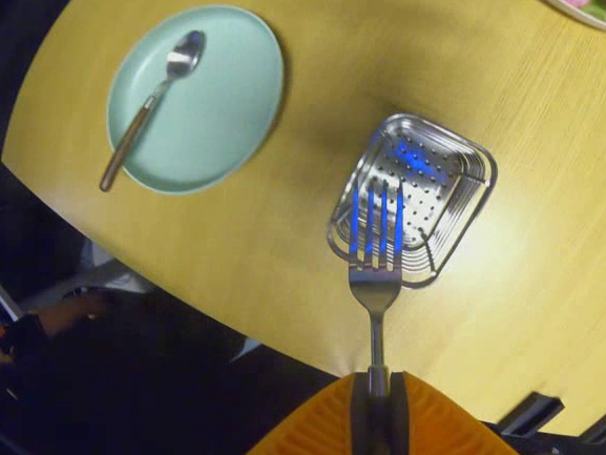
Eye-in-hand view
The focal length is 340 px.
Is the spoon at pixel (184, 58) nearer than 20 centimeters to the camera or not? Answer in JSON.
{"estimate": false}
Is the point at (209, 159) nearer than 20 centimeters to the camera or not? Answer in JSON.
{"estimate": false}
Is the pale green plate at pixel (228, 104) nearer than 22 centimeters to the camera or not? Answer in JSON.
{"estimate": false}
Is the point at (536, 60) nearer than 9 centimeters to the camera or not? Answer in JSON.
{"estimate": false}
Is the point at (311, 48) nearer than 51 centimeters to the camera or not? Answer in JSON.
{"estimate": true}
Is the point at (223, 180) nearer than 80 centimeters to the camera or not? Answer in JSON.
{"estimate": true}
